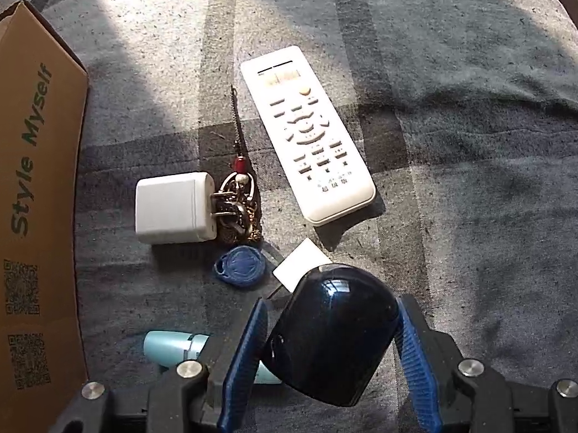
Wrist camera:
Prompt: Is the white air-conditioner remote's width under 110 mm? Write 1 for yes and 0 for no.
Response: 1

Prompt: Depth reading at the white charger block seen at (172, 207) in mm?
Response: 192 mm

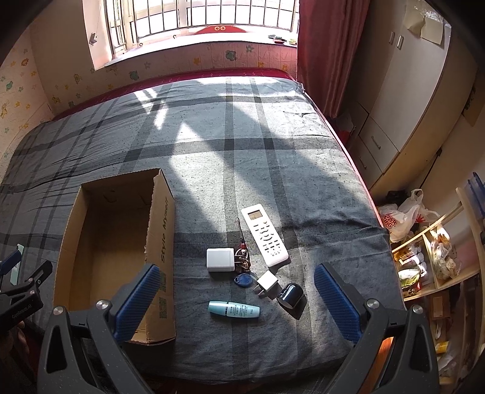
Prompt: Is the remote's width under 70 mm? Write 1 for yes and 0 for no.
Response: 1

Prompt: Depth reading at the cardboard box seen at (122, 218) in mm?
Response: 390 mm

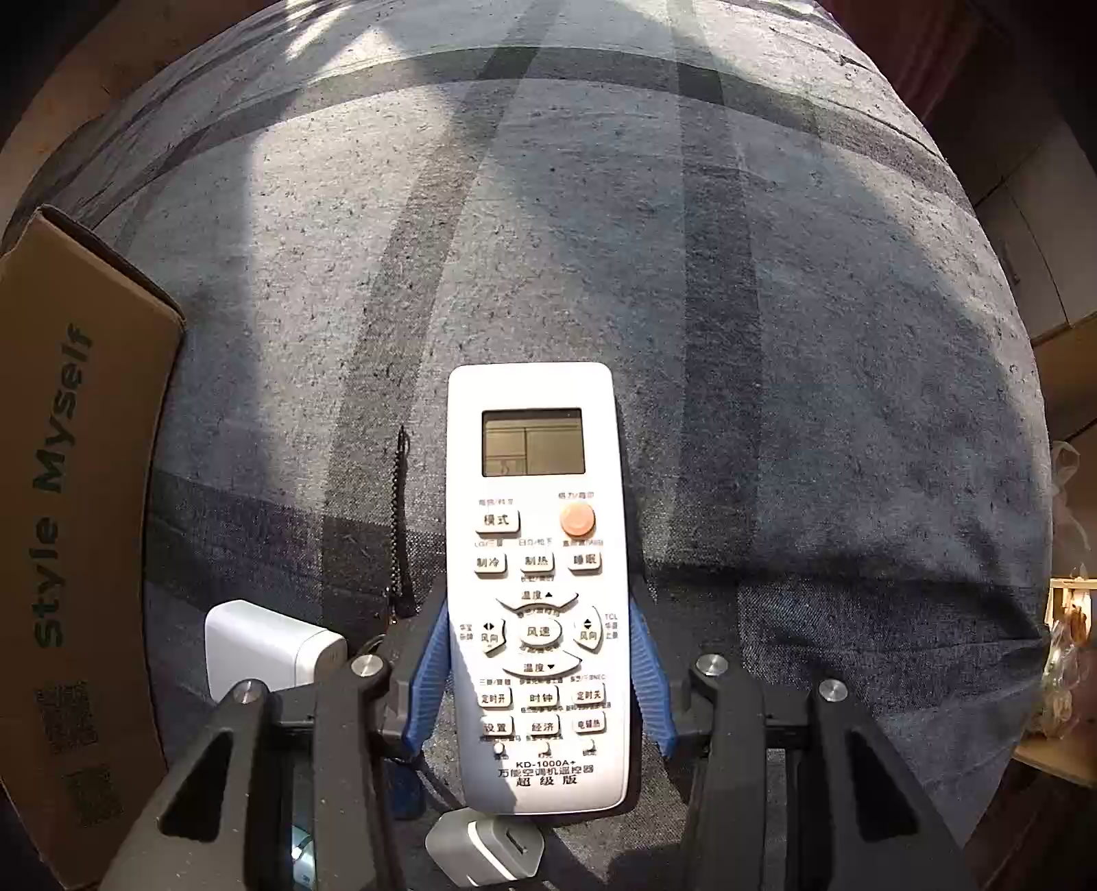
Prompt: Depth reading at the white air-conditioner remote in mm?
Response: 109 mm

